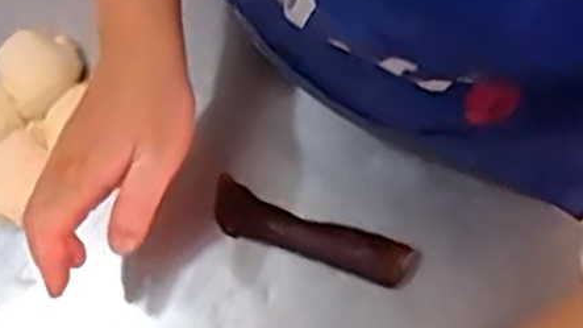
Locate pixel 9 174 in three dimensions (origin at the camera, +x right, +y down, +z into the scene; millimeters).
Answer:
(-199, 7, 627)

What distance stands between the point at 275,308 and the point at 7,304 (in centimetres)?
18.8

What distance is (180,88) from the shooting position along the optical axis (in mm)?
493

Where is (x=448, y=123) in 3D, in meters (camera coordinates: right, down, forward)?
(0.090, -0.023, 0.517)

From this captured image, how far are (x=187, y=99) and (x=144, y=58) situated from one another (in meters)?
0.034

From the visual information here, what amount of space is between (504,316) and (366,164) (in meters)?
0.140

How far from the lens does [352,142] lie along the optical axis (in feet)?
2.117

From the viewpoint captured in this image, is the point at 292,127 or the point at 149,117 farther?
the point at 292,127

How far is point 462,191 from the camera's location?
63.8 centimetres

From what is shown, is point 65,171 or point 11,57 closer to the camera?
point 65,171

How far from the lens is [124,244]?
0.480 m

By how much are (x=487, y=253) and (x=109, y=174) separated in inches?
11.05

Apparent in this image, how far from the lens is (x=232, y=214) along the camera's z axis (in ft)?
2.033

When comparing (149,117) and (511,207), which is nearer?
(149,117)

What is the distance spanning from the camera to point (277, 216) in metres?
0.621

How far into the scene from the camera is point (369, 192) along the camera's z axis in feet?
2.090

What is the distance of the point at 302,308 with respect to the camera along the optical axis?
609mm

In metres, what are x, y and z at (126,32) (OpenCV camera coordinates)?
(-0.092, -0.074, 0.498)

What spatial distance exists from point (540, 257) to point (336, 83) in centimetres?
20.6

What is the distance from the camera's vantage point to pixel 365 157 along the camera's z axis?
2.109ft

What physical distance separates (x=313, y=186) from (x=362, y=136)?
1.99 inches
